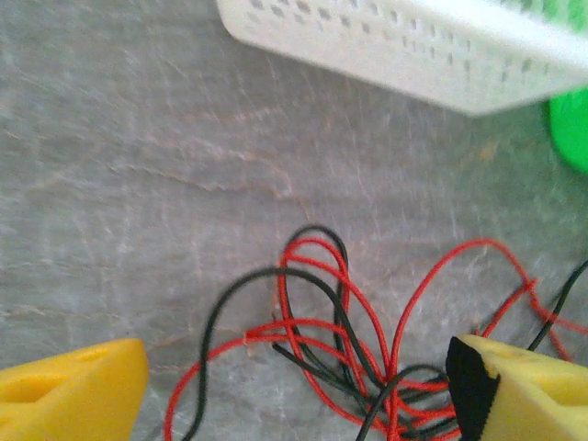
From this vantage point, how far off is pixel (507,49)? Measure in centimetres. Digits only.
15.3
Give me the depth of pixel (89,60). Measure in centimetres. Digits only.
20.1
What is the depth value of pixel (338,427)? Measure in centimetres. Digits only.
19.1
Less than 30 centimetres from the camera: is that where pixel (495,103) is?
Yes.
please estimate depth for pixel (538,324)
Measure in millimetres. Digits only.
239
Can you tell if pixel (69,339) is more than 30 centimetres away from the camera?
No.
